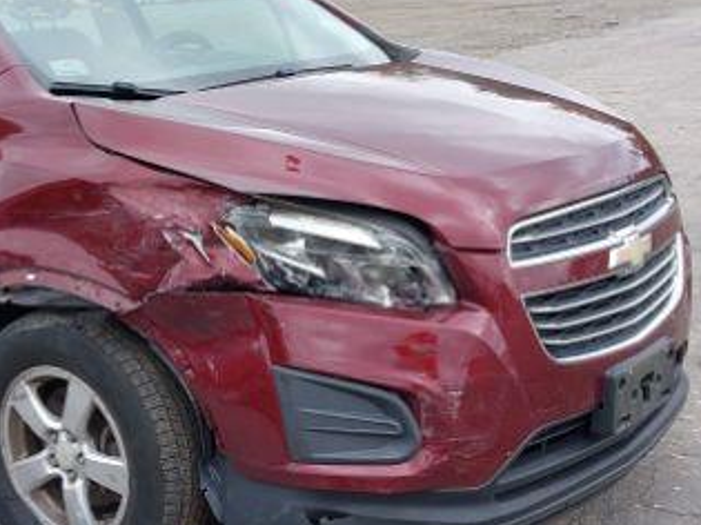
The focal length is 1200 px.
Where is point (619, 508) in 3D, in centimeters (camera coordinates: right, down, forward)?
(81, 74, 374)

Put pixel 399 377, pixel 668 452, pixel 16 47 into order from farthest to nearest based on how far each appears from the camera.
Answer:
pixel 668 452 > pixel 16 47 > pixel 399 377

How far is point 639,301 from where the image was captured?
3.25m

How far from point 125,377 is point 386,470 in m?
0.68

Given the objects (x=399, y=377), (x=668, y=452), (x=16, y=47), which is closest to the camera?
(x=399, y=377)

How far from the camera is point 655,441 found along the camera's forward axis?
333 centimetres

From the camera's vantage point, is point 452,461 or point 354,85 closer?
point 452,461

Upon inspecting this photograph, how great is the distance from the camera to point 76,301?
303 cm

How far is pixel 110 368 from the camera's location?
2928mm

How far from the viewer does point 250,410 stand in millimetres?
2803

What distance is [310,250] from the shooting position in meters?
2.79

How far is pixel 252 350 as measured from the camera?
2773mm

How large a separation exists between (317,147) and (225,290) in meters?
0.42

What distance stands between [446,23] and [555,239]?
866 inches

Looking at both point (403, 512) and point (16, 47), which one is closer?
point (403, 512)

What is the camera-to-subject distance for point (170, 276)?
2.84 m

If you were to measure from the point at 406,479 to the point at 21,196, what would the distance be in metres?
1.26

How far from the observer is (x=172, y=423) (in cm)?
293

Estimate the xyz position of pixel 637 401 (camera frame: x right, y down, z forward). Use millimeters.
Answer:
(721, 353, 3141)

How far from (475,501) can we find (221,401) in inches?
24.9

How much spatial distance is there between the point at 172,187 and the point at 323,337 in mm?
532

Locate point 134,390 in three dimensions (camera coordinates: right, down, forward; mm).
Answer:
(-530, 316, 2910)
